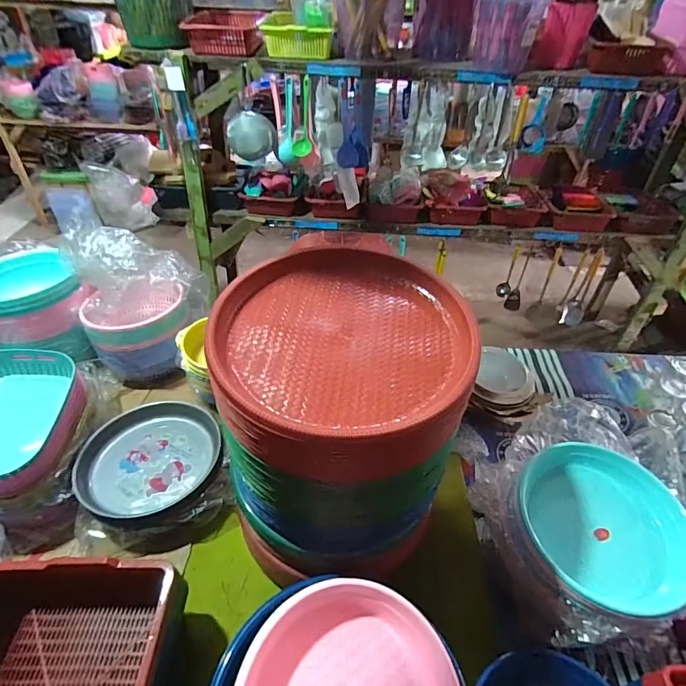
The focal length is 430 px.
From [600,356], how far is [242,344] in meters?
1.16

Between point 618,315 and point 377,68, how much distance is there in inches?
71.43

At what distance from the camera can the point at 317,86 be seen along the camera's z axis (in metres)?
1.36

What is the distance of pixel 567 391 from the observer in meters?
1.22

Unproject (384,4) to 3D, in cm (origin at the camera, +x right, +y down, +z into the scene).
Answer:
(12.9, -104.4, 132.0)

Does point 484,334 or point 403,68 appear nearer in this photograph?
point 403,68

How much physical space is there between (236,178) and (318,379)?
1.44 m

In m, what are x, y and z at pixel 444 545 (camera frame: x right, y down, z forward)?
(0.217, 0.433, 0.914)

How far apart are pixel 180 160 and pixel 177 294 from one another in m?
0.64

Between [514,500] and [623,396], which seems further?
[623,396]

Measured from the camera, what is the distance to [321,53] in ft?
4.41

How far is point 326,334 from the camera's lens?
0.66 meters

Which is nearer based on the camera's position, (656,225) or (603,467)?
(603,467)

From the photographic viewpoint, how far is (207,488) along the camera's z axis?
0.89m

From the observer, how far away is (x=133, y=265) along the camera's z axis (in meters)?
1.01

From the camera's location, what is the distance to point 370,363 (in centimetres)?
60.9

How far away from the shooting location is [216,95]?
1.46 metres

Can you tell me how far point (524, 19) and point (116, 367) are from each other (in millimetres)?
1481

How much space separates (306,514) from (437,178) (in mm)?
1549

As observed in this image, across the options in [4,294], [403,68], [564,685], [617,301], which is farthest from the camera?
[617,301]

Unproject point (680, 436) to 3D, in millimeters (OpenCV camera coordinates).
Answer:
(809, 223, 1026)

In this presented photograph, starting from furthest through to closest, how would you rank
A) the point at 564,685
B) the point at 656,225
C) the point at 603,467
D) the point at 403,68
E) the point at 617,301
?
the point at 617,301, the point at 656,225, the point at 403,68, the point at 603,467, the point at 564,685

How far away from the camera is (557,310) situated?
1.92 metres
